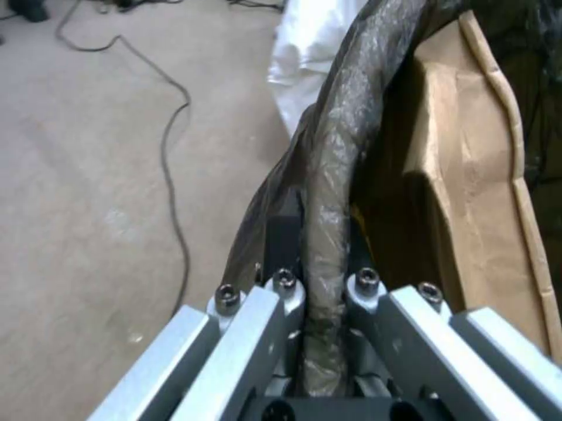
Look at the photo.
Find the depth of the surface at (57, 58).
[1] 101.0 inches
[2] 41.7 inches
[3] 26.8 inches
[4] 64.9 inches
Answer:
2
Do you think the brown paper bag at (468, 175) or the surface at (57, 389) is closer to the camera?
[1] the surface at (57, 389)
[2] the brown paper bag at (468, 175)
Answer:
2
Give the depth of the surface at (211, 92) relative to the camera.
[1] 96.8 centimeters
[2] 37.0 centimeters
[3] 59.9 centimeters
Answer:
1
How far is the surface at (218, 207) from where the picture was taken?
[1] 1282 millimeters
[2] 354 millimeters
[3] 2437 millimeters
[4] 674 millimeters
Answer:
4
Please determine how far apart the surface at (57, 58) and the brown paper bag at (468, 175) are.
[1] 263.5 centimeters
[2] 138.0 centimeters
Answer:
2
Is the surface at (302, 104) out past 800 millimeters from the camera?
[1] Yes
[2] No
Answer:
2
